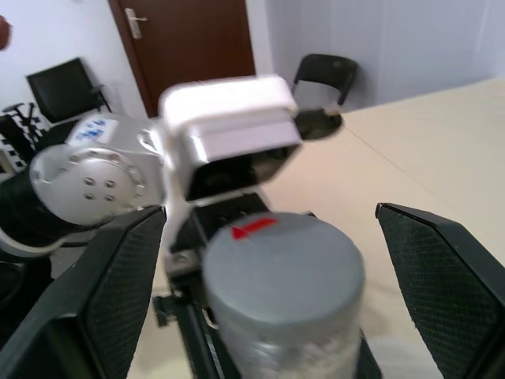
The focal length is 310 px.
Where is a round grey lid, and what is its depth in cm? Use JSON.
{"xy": [288, 275], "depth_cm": 8.6}
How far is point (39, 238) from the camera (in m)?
0.216
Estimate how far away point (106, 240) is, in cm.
7.2
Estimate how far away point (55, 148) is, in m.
0.195
